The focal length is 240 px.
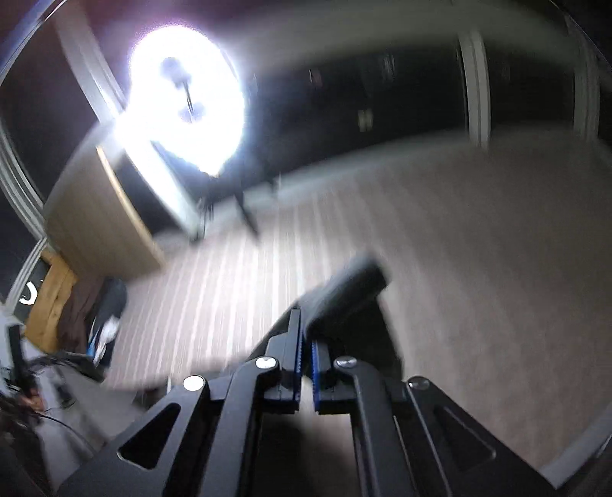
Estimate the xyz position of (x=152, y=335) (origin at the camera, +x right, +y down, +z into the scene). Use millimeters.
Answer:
(-356, 187, 441)

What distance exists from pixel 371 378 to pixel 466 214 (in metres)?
0.47

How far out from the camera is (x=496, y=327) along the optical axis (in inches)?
9.80

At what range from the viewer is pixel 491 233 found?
34.4cm

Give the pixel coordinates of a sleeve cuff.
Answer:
(344, 291)

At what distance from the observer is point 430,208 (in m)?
0.44

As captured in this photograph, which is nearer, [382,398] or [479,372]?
[382,398]

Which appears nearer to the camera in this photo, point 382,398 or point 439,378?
point 382,398

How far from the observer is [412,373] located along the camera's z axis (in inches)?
10.32

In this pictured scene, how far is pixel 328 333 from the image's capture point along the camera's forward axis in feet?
0.34

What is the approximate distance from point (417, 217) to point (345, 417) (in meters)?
0.38

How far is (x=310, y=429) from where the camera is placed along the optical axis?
0.25 metres

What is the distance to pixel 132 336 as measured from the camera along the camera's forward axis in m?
0.46

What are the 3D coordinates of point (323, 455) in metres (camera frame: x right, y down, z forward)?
(0.023, 0.265, 0.225)

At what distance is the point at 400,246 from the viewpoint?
0.40 metres

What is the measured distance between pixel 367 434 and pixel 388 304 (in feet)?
1.04

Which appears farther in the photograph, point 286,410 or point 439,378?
point 439,378

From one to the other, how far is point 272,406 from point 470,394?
304 millimetres
